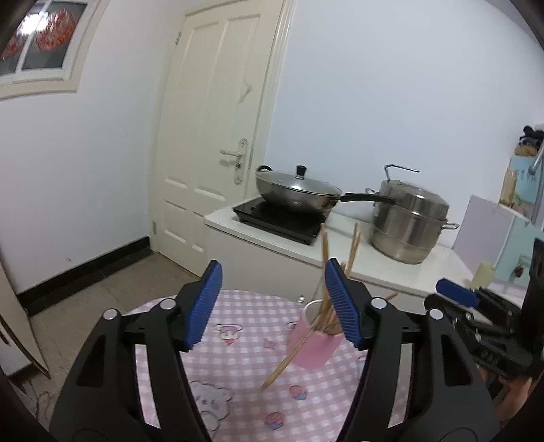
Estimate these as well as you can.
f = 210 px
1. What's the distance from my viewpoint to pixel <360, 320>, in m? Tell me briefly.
Pixel <360, 320> is at a depth of 0.071m.
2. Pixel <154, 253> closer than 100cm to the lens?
nope
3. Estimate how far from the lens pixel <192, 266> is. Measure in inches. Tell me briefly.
From the lens, pixel <192, 266> is about 58.3in away.
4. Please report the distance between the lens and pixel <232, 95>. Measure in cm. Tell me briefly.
Pixel <232, 95> appears at a camera distance of 104.5cm.
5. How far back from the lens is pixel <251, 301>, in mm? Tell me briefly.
Measured from the camera, pixel <251, 301> is 439mm away.
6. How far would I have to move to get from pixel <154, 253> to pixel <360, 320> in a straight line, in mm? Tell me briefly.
The actual distance between pixel <154, 253> and pixel <360, 320> is close to 1896mm.
